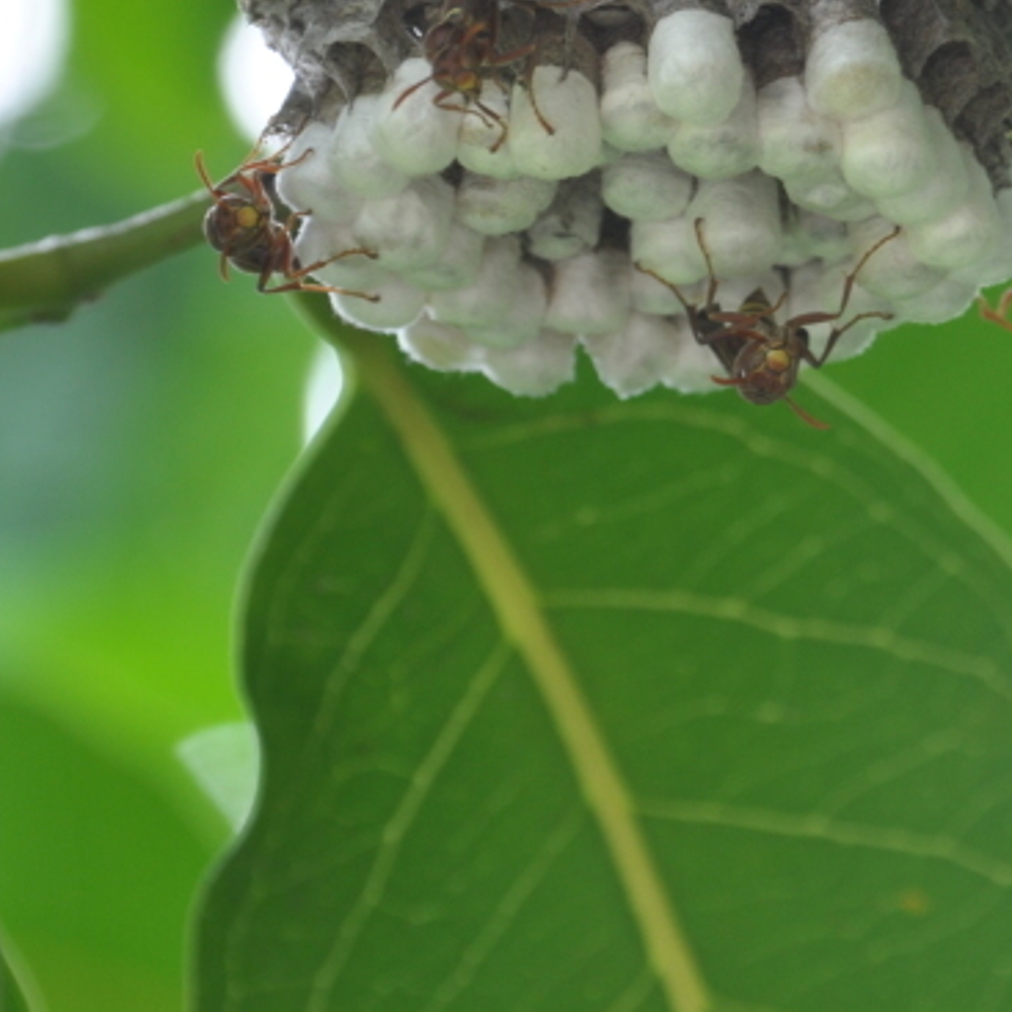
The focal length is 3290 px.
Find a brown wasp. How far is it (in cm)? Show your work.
Location: (767, 332)
Opposite edges: (690, 332), (892, 318)
Apparent size = sqrt((892 - 690)**2 + (332 - 318)**2) = 202 px
True size ~ 1.2 cm
Distance from the camera = focal length * true size / apparent size = 3290 * 1.2 / 202 = 19.5 cm
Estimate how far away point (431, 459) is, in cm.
22.4
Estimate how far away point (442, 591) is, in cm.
22.5
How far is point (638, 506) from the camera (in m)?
0.23
